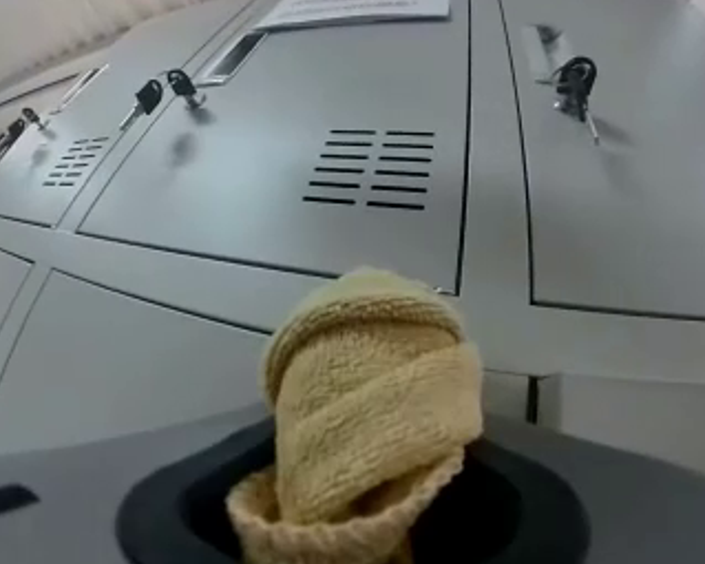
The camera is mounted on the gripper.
Need to know if the point at <602, 268> is further from the camera than the cloth located at <359, 430>. Reply YES or NO. YES
Please report the distance between the lens and the point at <635, 91>. 17.2 centimeters
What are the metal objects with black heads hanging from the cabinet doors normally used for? Locking and unlocking the doors
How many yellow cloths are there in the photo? One
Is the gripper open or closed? The gripper's fingers can't be made out clearly, so it isn't plain whether it is open or closed.
How far away from the viewer does the point at <644, 403> sit? 8.8 centimeters
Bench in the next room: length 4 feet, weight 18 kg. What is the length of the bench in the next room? 4 feet
How far is the cloth located at <359, 430> to the point at <602, 268>? 12.8 centimeters
